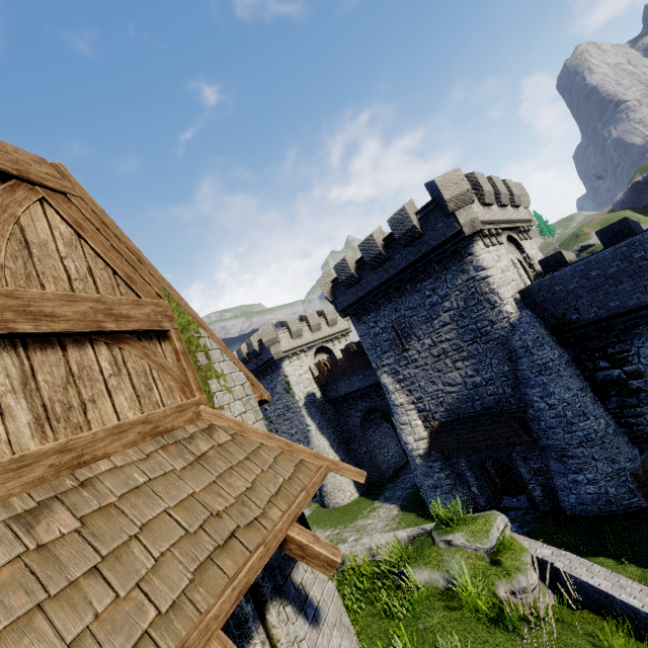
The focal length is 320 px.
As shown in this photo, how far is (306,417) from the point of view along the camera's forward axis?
97.7 feet

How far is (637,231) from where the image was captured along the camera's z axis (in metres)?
15.6

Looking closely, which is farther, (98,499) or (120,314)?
(120,314)

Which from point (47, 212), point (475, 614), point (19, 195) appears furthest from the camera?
point (475, 614)

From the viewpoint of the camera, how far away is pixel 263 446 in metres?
3.77

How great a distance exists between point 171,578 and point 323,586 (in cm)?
284

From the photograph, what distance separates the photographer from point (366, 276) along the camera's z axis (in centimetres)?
2056

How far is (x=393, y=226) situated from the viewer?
1780cm

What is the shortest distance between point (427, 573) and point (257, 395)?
23.2ft

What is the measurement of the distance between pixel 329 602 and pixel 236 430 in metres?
2.53

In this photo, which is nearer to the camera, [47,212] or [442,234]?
[47,212]

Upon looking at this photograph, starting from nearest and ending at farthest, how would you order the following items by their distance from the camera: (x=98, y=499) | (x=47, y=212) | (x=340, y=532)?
(x=98, y=499)
(x=47, y=212)
(x=340, y=532)

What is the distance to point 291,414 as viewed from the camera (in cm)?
3133

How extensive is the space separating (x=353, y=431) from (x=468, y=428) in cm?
1415

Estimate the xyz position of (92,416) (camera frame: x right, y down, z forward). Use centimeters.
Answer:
(-193, 77, 271)

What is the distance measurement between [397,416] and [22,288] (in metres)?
21.2

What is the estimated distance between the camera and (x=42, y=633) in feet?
5.08

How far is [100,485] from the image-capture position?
7.66ft

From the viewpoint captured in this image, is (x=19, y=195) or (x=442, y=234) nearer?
(x=19, y=195)

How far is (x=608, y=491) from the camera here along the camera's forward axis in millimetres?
13539

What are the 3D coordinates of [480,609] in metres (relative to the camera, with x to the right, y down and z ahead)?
(3.26, 5.94, 6.75)

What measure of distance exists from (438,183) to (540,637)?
15.8 m

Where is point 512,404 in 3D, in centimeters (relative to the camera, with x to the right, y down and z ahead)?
(959, 409, 1645)
